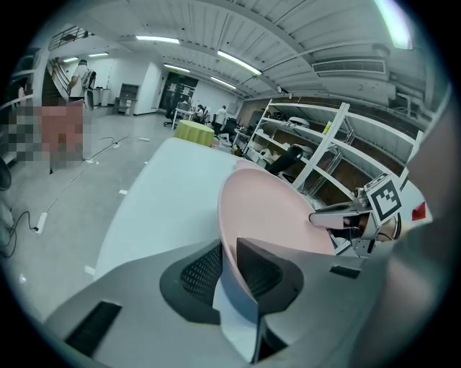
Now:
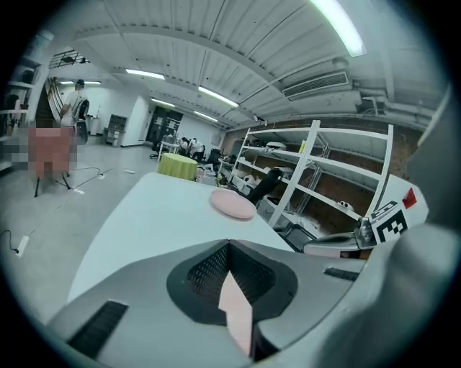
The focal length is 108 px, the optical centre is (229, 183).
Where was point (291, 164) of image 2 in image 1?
[311, 144]
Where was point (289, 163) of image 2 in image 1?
[310, 142]
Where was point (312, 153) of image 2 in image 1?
[336, 136]
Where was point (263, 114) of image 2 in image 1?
[287, 86]
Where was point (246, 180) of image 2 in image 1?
[263, 153]
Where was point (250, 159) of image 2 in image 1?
[268, 132]
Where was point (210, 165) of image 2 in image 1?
[226, 135]
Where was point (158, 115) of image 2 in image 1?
[172, 81]
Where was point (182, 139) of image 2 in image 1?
[198, 106]
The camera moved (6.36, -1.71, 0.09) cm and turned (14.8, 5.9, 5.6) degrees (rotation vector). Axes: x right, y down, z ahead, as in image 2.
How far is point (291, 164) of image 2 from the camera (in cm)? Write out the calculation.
In image 1: (311, 144)
Lens distortion: too large to triangulate
Depth by eye: about 221.4 cm
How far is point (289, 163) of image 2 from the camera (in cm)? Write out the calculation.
In image 1: (310, 142)
Lens distortion: too large to triangulate
Depth by eye: about 225.7 cm
